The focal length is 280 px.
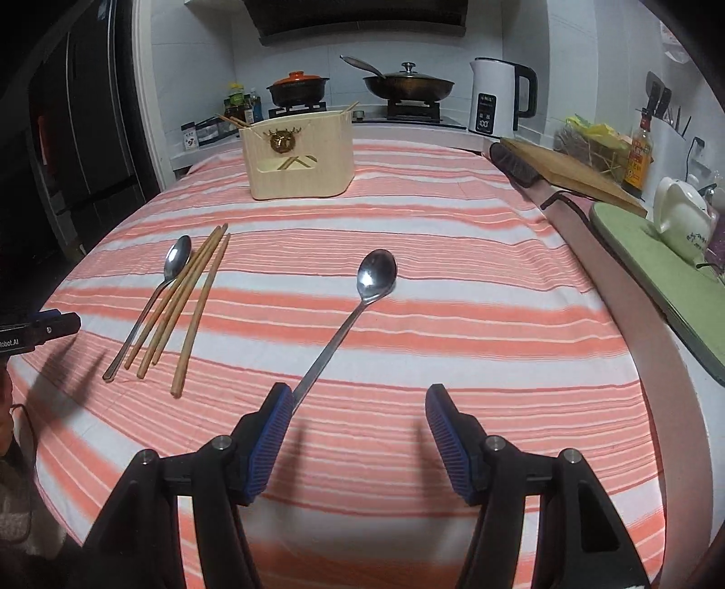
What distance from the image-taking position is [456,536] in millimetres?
99

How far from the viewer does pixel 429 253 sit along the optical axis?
0.269m

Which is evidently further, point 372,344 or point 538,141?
point 538,141

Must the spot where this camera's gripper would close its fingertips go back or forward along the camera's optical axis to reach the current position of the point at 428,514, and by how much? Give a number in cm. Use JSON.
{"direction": "back", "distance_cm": 1.9}

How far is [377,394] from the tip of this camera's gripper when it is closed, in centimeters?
4.1

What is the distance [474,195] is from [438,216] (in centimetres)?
10.9

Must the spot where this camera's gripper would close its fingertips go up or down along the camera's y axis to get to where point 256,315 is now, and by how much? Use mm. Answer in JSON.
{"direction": "up", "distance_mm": 35}

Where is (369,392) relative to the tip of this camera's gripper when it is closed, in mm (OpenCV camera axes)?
(6, 12, 39)

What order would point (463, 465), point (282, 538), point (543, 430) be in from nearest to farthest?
point (463, 465) < point (282, 538) < point (543, 430)

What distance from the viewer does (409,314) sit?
0.213 meters

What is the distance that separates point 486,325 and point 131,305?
0.363m

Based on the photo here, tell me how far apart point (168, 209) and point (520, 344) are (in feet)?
2.034

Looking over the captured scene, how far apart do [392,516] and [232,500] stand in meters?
0.094

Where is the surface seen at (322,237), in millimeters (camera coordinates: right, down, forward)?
(-40, -84, 302)

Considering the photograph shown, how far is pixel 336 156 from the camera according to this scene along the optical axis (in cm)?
35.5

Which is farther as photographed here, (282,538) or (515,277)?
(515,277)

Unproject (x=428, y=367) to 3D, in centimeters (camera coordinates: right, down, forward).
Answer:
(4.7, 3.6, 17.9)

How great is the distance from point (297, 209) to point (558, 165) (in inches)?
17.45

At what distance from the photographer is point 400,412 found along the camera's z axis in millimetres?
157

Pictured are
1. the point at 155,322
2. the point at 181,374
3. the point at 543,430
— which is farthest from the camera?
the point at 155,322

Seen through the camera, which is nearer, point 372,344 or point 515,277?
point 372,344

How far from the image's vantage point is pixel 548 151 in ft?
1.431

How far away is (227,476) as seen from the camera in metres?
0.060

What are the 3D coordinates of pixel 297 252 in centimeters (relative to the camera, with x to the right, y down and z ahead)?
(-6.3, -6.4, 28.5)

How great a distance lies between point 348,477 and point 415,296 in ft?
0.490

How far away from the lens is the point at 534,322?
0.196 meters

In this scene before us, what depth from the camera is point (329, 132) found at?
1.067 ft
